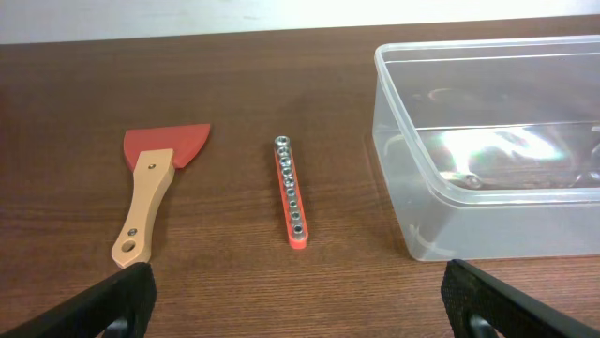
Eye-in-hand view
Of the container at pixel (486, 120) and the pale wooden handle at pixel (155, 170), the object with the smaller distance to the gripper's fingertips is the pale wooden handle.
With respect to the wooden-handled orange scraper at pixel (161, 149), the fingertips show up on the right side of the frame.
